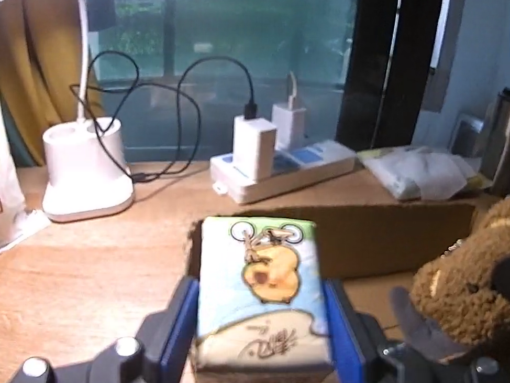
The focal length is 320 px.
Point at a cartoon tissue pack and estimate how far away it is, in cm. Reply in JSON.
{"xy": [262, 321], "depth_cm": 9.8}
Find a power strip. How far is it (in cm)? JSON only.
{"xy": [323, 160], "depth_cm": 39.4}
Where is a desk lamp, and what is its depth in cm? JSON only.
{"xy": [87, 184], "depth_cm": 30.6}
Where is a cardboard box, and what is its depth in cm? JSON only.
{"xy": [372, 248], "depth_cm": 24.6}
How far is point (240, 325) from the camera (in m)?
0.097
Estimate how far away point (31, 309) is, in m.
0.194
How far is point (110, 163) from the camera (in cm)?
31.2
